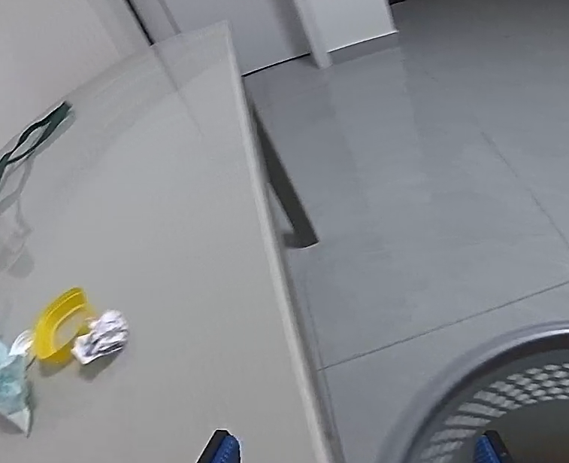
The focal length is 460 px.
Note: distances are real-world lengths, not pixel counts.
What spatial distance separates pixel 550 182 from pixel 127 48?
6.666 feet

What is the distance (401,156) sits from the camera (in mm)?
1593

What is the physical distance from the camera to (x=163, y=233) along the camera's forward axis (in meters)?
0.455

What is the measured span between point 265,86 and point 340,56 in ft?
1.385

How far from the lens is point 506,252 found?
1151 millimetres

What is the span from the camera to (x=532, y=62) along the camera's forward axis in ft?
5.906

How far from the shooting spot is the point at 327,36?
7.435 ft

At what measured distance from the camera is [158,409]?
309 mm

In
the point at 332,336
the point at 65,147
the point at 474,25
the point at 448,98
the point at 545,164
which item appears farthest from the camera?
the point at 474,25

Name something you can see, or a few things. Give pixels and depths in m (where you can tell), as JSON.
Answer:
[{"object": "ring", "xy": [57, 325]}, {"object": "wrapper", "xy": [101, 334], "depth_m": 0.356}]

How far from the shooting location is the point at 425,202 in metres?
1.392

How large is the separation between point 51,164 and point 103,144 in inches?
5.91

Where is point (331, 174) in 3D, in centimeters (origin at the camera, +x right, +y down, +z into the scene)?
(16.5, -20.7, 165.4)

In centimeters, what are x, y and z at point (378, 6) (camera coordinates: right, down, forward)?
(42.4, -118.0, 215.2)

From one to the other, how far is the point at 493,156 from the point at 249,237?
1286 millimetres

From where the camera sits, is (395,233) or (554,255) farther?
(395,233)

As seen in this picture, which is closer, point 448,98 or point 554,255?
point 554,255

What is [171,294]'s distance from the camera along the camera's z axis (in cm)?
38.6
